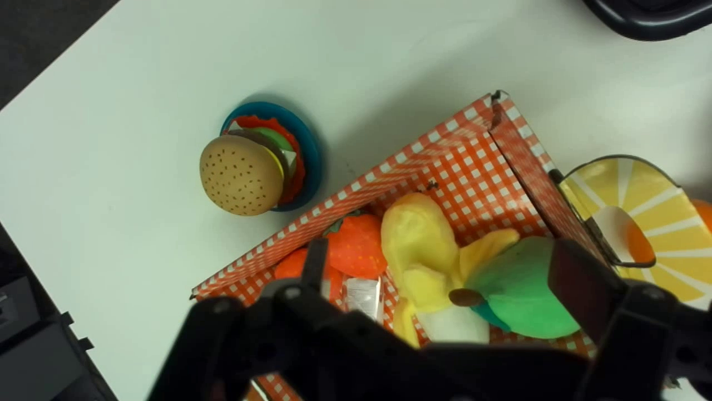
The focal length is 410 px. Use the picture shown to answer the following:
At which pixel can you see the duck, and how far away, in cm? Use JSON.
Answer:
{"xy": [414, 234], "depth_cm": 27.5}

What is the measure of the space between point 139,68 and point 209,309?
35.2 cm

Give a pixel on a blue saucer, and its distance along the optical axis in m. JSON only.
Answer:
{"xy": [312, 159], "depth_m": 0.337}

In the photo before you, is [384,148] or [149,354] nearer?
[384,148]

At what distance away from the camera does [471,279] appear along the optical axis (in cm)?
26.6

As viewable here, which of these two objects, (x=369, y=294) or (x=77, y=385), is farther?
(x=77, y=385)

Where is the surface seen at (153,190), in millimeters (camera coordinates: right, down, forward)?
(-212, -12, 424)

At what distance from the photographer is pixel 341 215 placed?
0.990 feet

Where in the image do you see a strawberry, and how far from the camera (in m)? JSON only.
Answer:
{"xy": [356, 248], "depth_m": 0.302}

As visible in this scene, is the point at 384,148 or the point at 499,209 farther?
the point at 384,148

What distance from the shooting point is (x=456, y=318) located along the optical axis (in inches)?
10.53

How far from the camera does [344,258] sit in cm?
30.7

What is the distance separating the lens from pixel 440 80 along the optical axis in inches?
11.53

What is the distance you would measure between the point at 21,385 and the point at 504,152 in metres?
2.428

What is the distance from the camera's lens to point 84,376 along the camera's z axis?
2.111 metres

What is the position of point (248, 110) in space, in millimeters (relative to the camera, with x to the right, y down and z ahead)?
(-89, -75, 335)

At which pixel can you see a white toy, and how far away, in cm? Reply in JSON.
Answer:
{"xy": [455, 328], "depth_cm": 27.0}

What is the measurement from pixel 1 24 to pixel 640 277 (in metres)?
1.992

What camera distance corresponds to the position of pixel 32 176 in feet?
1.576

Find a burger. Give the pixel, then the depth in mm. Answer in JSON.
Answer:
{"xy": [242, 175], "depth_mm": 295}

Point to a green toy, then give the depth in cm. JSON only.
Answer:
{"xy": [517, 296], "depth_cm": 24.0}

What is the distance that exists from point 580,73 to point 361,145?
0.159 m

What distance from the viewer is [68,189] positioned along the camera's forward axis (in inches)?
18.40
